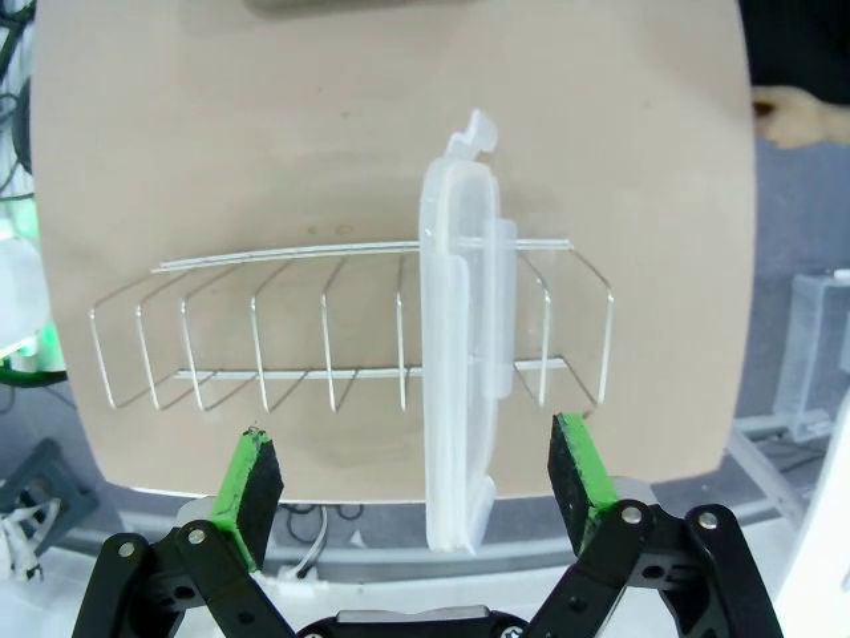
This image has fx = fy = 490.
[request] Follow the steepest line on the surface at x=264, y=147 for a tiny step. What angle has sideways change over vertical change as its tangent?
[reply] 90 degrees
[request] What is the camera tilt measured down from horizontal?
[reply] 74 degrees
